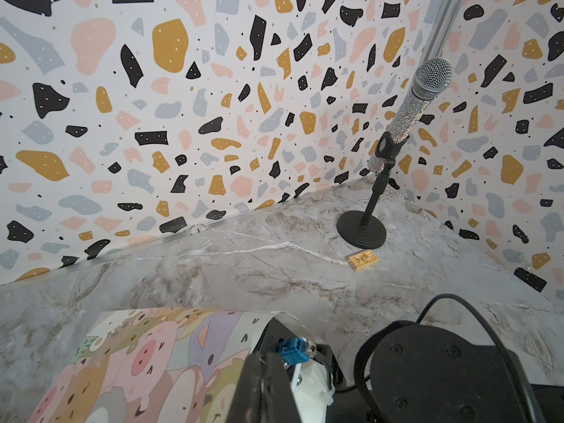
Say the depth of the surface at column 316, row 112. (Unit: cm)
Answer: It's about 61.5 cm away.
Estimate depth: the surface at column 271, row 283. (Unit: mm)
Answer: Approximately 491 mm.
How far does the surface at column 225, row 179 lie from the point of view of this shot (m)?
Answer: Estimated at 0.578 m.
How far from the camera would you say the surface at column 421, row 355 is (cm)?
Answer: It's about 14.6 cm away.
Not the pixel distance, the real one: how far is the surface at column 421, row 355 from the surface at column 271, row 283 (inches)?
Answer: About 14.3 in.
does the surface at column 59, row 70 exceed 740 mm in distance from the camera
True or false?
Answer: False
